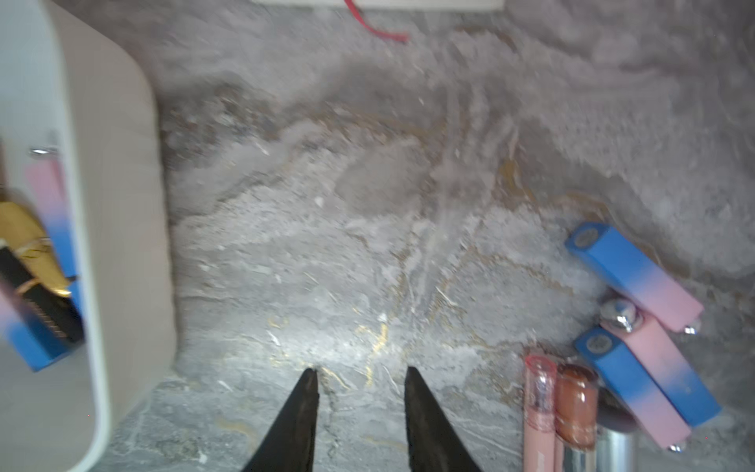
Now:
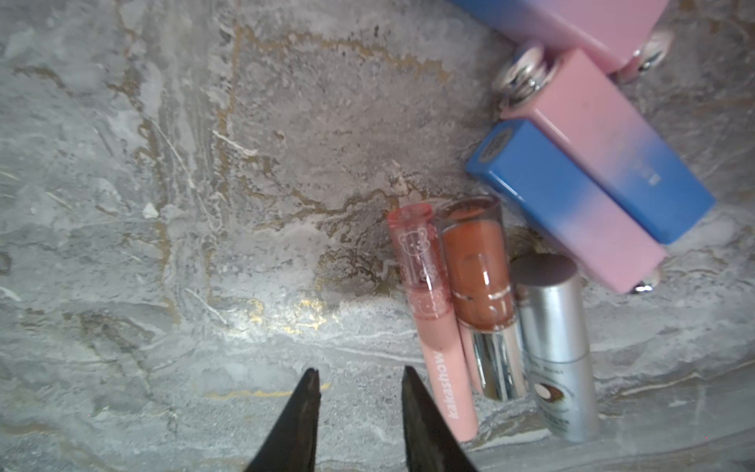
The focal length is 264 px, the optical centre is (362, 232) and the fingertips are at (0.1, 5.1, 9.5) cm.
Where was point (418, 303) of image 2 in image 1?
[533, 417]
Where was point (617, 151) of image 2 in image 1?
[669, 372]
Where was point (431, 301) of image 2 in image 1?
[544, 419]
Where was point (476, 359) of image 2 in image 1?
[563, 465]
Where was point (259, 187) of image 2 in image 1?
[451, 322]
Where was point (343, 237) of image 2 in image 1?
[490, 362]
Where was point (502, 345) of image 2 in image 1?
[584, 461]
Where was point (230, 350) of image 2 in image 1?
[393, 411]
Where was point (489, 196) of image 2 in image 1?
[590, 369]
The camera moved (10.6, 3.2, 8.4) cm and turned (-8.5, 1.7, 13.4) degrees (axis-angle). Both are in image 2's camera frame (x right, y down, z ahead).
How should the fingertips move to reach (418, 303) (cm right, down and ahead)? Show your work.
Same point in image 1: (533, 417)
Lens distortion: small
Corrected for the turn = (533, 417) rotated by (8.5, -1.7, -13.4) degrees = (540, 323)
Disparity in x = 540 - 418 = 122 px
Pixels from centre = 540 - 362 = 178 px
Depth = (focal length * move right - pixels from centre * move ahead) / disparity = (264 * 10.6 - 178 * 8.4) / 122 = (2798.4 - 1495.2) / 122 = 1303.2 / 122 = 10.7 cm
Right of the camera ≈ 2.3 cm
Down from the camera ≈ 2.7 cm
Offset = (right, down, depth) - fingertips = (2.3, 2.7, 10.7) - (0.1, 5.1, 9.5) = (2.2, -2.4, 1.2) cm
Between the fingers? no
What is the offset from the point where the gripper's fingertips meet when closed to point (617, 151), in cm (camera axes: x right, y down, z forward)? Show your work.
Same point in image 1: (669, 372)
Lens distortion: small, but non-square pixels can throw off triangulation
Depth by eye ≈ 8.3 cm
Right of the camera = (x - centre x) * depth / focal length = (617 - 362) * 8.3 / 264 = 8.0 cm
Down from the camera = (y - centre y) * depth / focal length = (151 - 232) * 8.3 / 264 = -2.5 cm
Offset = (right, down, depth) - fingertips = (8.0, -2.5, 8.3) - (0.1, 5.1, 9.5) = (7.9, -7.6, -1.2) cm
Between the fingers? no
